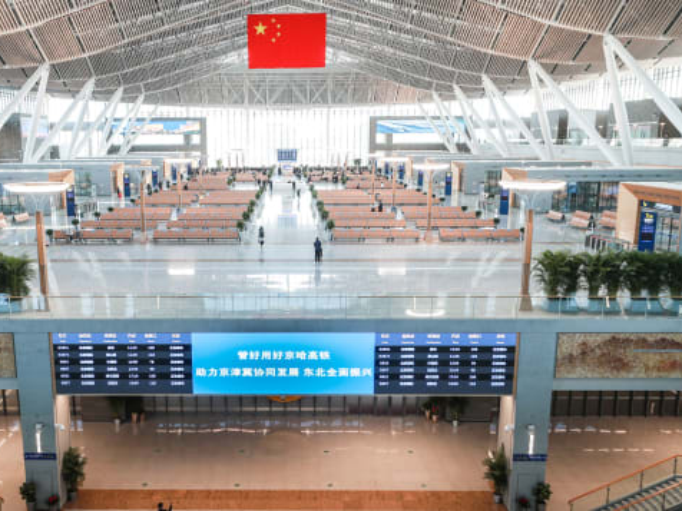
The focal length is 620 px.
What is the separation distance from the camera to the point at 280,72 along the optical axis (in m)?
70.8

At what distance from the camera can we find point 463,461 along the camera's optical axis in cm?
1452

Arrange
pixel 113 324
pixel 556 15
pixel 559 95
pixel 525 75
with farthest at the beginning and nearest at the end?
pixel 525 75, pixel 559 95, pixel 556 15, pixel 113 324

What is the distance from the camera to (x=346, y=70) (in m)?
71.4

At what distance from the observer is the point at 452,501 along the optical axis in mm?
12915

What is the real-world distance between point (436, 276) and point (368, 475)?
5.37 m

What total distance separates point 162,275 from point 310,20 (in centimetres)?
1557

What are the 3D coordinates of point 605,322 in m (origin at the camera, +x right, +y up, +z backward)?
(4.95, -1.27, -12.07)

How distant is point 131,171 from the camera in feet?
143

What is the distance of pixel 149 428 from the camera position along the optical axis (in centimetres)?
1556

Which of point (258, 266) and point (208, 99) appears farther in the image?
point (208, 99)

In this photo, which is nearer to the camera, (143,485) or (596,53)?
(143,485)

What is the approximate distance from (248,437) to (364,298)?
5647mm

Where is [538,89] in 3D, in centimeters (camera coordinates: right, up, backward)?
(1062, 900, -3451)

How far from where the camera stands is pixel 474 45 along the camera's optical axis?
33724 millimetres

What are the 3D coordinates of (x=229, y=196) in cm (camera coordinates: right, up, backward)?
(-662, 349, -3659)

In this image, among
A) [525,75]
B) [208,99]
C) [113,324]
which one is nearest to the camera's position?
[113,324]

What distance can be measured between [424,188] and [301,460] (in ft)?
122

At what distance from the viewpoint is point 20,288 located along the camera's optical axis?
39.0 ft

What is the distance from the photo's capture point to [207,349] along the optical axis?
38.9 feet

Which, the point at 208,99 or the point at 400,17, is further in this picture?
the point at 208,99

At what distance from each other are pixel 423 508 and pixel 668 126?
3337 cm

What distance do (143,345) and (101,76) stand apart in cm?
3390
